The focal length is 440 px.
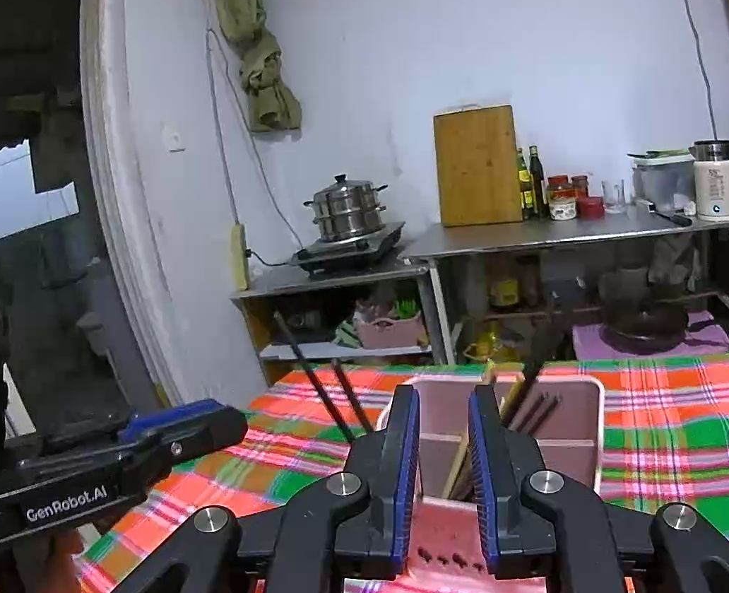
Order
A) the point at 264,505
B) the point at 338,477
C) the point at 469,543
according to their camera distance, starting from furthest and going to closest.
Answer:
1. the point at 264,505
2. the point at 469,543
3. the point at 338,477

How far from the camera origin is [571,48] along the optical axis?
129.3cm

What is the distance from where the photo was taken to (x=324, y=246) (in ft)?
4.86

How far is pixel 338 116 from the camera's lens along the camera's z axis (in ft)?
5.66

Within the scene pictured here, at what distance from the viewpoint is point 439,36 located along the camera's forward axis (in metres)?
1.47

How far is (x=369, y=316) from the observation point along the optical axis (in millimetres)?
1453

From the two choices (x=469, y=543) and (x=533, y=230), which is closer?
(x=469, y=543)

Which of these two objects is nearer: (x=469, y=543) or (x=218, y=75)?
(x=469, y=543)

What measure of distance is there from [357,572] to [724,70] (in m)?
1.90

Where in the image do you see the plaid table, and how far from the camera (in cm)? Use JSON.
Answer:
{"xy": [725, 451], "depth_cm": 28.1}

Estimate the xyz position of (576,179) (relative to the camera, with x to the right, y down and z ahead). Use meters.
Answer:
(0.768, -0.436, 1.420)

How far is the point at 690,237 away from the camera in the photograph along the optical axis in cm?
123.4

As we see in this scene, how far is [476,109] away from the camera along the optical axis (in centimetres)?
148.4

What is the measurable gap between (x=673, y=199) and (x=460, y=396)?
131.3 centimetres

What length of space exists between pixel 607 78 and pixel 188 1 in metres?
1.62

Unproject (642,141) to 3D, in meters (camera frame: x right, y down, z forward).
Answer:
(1.011, -0.589, 1.300)

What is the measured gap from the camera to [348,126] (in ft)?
5.65

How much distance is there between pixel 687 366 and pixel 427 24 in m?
1.56
